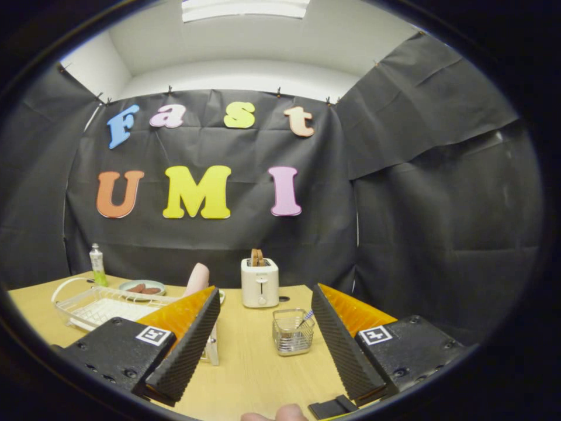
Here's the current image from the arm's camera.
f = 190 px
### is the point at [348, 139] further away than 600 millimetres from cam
yes

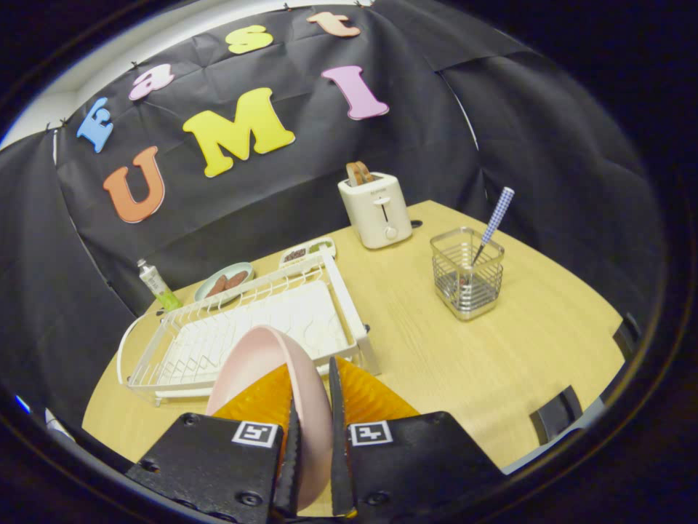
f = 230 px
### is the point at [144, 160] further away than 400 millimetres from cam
yes

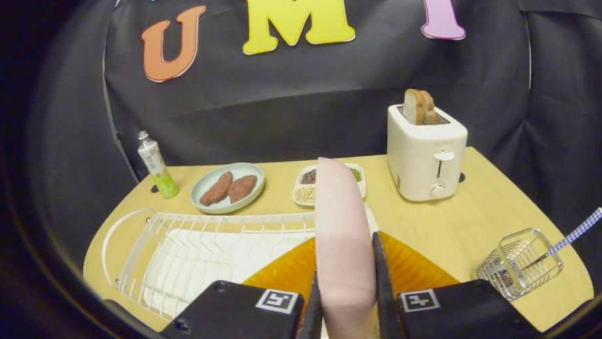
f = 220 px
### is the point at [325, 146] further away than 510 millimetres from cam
yes

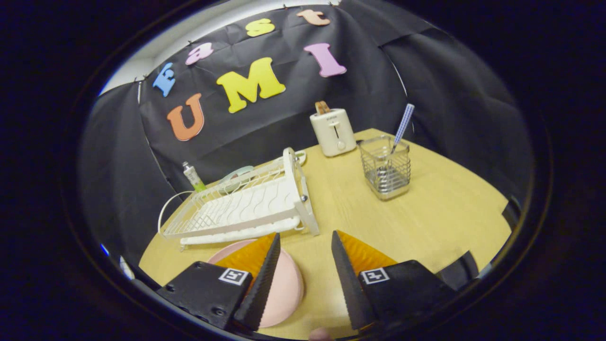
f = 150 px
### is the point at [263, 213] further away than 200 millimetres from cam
yes

